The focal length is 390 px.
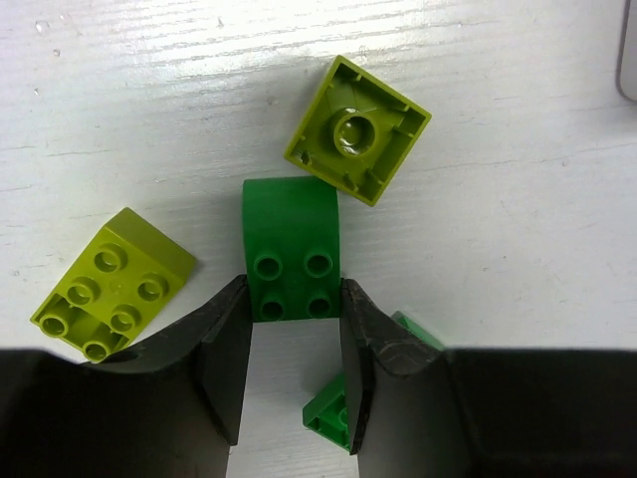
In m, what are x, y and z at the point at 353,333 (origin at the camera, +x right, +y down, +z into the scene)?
(0.010, 0.022, 0.095)

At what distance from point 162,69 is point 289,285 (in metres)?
0.080

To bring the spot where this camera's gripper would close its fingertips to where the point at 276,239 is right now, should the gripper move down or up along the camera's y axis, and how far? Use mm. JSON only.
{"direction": "up", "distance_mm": 18}

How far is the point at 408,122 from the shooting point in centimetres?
11.4

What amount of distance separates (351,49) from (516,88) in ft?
0.190

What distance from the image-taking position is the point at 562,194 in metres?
0.147

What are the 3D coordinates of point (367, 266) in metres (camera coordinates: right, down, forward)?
(0.022, 0.009, 0.154)

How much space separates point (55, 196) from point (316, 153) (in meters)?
0.094

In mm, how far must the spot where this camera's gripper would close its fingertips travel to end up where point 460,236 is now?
66

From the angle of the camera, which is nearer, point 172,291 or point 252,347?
point 172,291

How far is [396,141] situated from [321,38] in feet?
0.136

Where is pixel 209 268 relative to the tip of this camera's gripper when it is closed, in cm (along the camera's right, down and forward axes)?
(-3.4, -0.7, 0.1)

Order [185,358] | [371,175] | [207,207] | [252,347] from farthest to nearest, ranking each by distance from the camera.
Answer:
[252,347], [207,207], [371,175], [185,358]

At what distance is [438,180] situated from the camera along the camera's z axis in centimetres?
14.2

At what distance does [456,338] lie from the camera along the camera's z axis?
17.0 centimetres

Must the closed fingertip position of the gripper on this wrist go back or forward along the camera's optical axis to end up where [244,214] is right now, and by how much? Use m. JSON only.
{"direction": "back", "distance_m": 0.024}

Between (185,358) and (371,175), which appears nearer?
(185,358)

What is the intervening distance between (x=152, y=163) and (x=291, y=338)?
87 millimetres

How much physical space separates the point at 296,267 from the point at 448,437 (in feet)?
0.302

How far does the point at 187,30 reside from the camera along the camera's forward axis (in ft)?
0.390

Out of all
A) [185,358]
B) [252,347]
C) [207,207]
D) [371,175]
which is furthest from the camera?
[252,347]

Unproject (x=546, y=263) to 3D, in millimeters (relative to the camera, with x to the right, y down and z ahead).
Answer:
(96, 8, 158)

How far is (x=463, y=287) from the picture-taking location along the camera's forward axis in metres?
0.160

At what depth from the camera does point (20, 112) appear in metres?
0.125

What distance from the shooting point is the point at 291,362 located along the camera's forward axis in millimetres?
170

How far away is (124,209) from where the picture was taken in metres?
0.137
